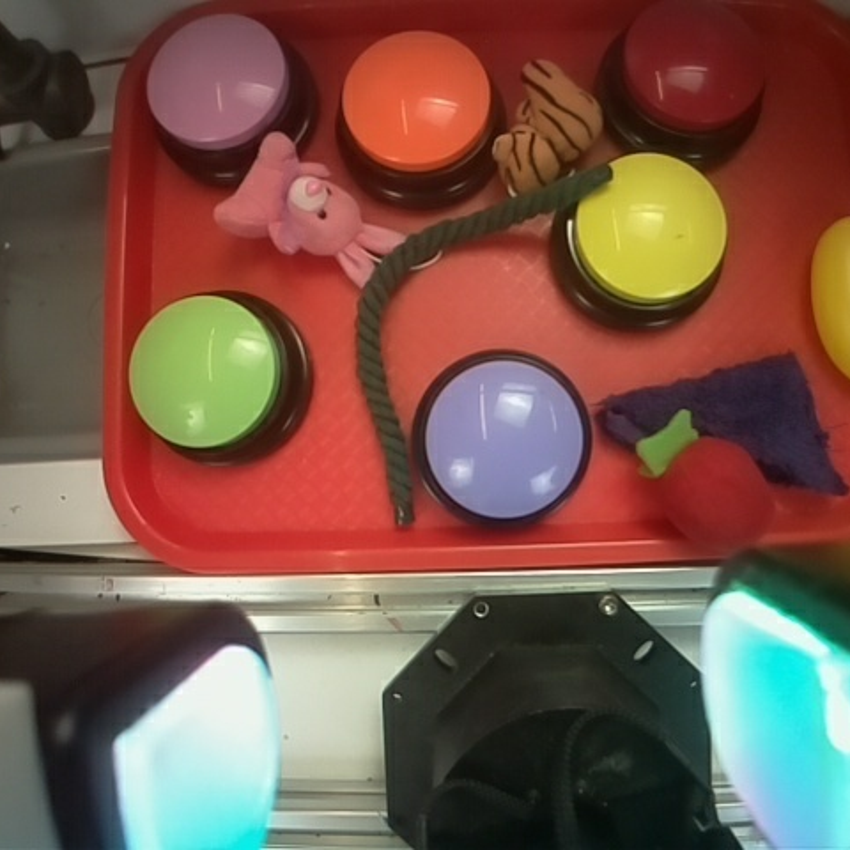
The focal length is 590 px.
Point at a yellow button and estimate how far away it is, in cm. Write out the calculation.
Position in the image: (650, 231)
Endpoints: (600, 189), (708, 275)
Apparent span = sqrt((708 - 600)^2 + (275 - 189)^2) = 138 px
Real span: about 6.5 cm
Distance from the camera = focal length * real span / apparent span = 590 * 6.5 / 138 = 27.8 cm
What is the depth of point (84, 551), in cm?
31.1
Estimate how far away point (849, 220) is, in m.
0.294
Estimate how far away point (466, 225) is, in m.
0.289
